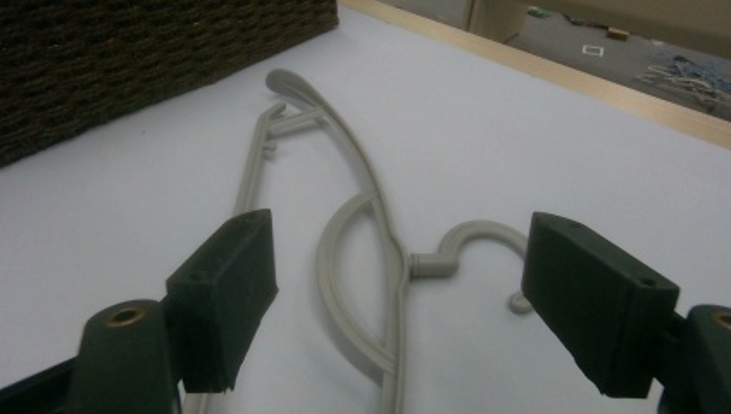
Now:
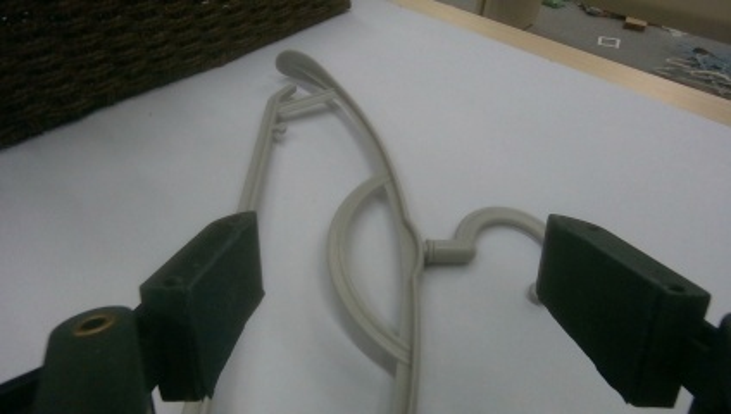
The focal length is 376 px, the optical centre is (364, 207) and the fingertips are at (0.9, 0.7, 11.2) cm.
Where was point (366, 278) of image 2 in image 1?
[354, 292]
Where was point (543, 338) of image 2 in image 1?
[524, 347]
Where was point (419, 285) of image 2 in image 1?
[405, 298]
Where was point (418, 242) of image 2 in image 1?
[403, 256]
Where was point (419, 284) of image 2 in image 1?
[404, 297]
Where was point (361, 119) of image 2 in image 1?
[348, 136]
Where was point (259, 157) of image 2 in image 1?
[250, 175]
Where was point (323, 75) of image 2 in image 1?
[311, 92]
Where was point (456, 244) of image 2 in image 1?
[439, 257]
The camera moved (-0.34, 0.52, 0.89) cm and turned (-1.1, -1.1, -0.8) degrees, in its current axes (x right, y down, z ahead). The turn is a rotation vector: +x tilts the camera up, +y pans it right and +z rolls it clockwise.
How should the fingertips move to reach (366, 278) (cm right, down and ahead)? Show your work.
In image 1: (354, 292)
Lens distortion: small
Without the rotation = (354, 292) rotated by (1.1, 1.1, 0.8) degrees = (360, 284)
Shift in x = 360 - 366 = -6 px, too small to triangulate
Depth ~ 20.2 cm
Right of the camera = (x - centre x) * depth / focal length = (366 - 364) * 20.2 / 376 = 0.1 cm
Down from the camera = (y - centre y) * depth / focal length = (278 - 207) * 20.2 / 376 = 3.8 cm
From the fingertips = (right, down, depth) - fingertips = (0.1, 3.8, 20.2) - (0.9, 0.7, 11.2) = (-0.8, 3.1, 9.0) cm
Between the fingers? no
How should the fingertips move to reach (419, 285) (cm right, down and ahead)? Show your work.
In image 1: (405, 298)
Lens distortion: small
Without the rotation = (405, 298) rotated by (1.1, 1.1, 0.8) degrees = (411, 291)
Shift in x = 411 - 419 = -8 px, too small to triangulate
Depth ~ 19.6 cm
Right of the camera = (x - centre x) * depth / focal length = (419 - 364) * 19.6 / 376 = 2.9 cm
Down from the camera = (y - centre y) * depth / focal length = (285 - 207) * 19.6 / 376 = 4.1 cm
From the fingertips = (right, down, depth) - fingertips = (2.9, 4.1, 19.6) - (0.9, 0.7, 11.2) = (2.0, 3.4, 8.4) cm
Between the fingers? no
